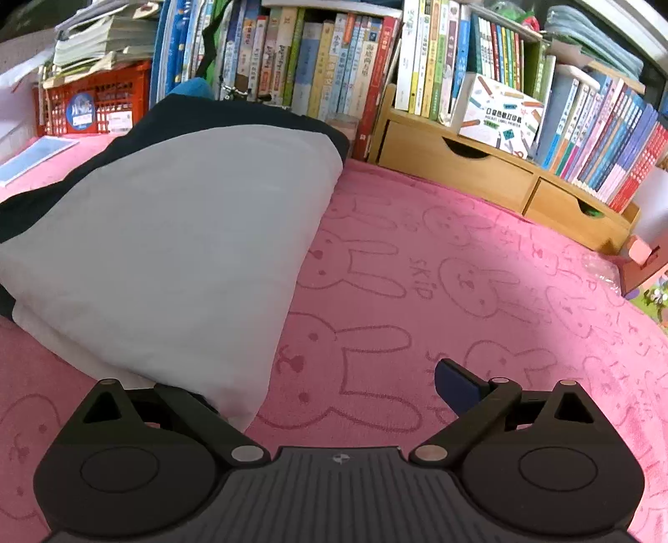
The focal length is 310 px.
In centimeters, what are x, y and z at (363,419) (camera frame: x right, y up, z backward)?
(1.1, -6.4, -13.9)

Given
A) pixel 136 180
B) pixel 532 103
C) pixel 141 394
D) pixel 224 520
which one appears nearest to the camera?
pixel 224 520

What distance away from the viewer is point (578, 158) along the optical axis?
0.337m

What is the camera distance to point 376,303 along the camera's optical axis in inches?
7.90

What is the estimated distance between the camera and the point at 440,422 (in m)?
0.145

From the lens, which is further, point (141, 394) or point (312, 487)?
point (141, 394)

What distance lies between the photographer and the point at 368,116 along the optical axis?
0.352m

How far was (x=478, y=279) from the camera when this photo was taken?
24.5 cm

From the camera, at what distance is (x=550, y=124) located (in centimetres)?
33.0

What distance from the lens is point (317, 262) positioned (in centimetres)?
22.0

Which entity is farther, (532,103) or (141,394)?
(532,103)

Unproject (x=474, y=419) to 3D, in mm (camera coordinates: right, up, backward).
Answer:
(33, -33, -66)

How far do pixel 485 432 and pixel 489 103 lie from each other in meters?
0.389

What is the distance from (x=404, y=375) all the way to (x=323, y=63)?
40.1cm

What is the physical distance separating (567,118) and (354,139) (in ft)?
1.037

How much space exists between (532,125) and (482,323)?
0.982 ft

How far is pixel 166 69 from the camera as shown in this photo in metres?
0.311
